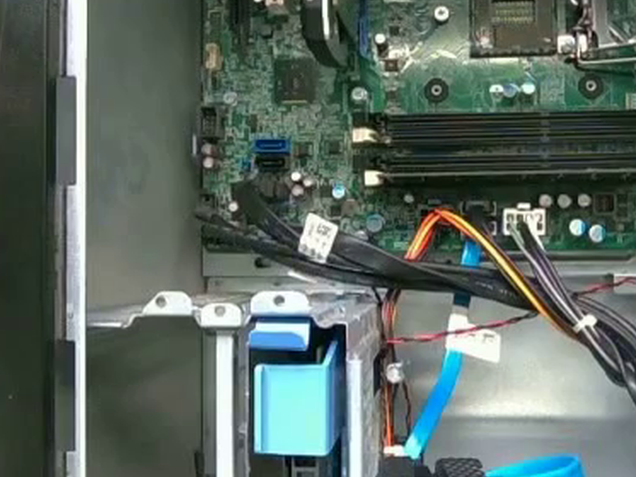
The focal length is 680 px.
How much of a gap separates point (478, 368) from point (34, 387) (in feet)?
0.72

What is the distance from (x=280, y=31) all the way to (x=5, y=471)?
0.24 metres

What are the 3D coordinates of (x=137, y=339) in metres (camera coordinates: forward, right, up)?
(0.289, -0.074, -0.042)

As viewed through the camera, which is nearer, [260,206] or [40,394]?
[40,394]

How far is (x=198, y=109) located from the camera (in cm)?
34.8

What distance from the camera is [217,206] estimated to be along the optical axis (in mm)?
346

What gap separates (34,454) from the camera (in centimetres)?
19.6

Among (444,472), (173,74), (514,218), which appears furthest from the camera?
(173,74)

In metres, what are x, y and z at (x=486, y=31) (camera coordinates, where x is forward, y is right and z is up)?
(0.325, 0.083, 0.102)

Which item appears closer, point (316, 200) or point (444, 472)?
point (444, 472)

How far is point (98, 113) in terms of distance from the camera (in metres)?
0.25

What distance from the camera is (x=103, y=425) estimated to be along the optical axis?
10.28 inches

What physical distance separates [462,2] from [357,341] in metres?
0.20

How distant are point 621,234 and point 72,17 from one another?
0.25 meters

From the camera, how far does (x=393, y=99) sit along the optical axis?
335 mm

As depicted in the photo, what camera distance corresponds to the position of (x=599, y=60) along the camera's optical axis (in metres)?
0.31

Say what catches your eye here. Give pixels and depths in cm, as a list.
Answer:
- green motherboard (490, 2): 32.5 cm

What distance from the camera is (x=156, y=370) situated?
1.011 ft
